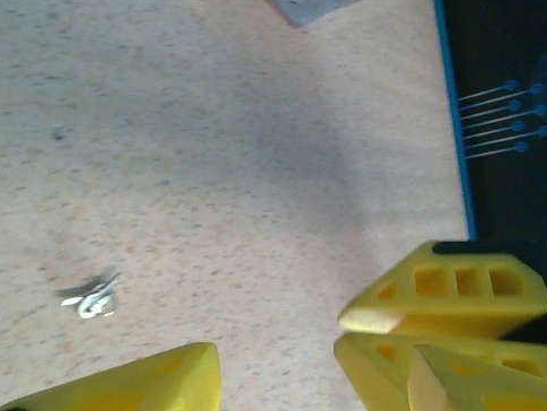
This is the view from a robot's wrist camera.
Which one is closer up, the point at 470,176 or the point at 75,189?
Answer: The point at 75,189, I think.
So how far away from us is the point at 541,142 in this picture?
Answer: 27.7 inches, roughly.
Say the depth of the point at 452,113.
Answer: 30.3 inches or so.
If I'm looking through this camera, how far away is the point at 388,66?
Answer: Roughly 23.1 inches from the viewpoint.
